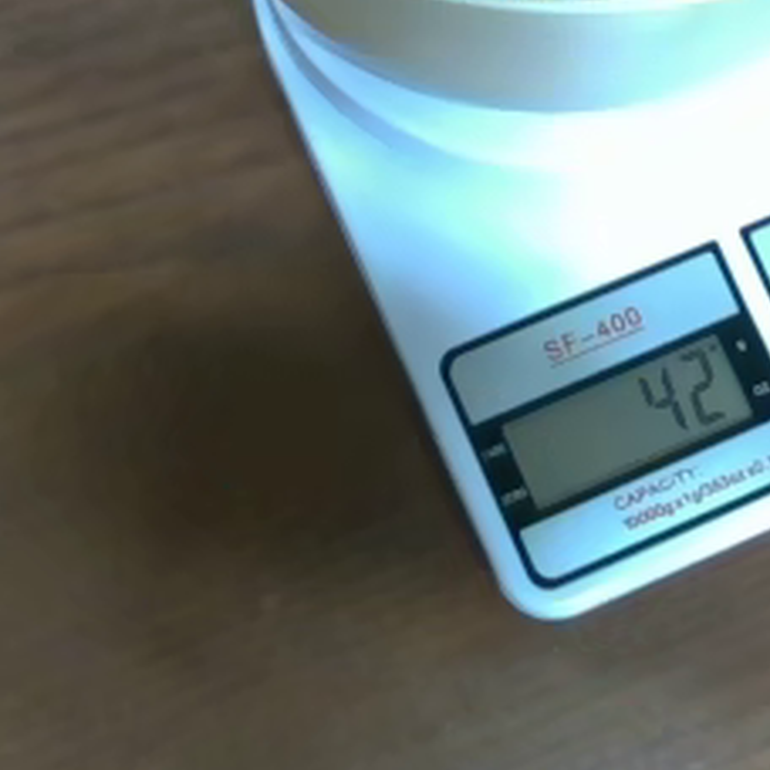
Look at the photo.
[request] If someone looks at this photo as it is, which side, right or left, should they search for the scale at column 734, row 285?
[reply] right
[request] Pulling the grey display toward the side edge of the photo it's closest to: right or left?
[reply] right
